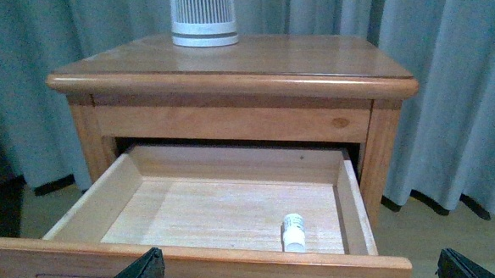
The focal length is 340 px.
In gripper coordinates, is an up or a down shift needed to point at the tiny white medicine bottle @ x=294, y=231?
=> Down.
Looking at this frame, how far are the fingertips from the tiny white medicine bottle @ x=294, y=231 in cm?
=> 28.9 cm.
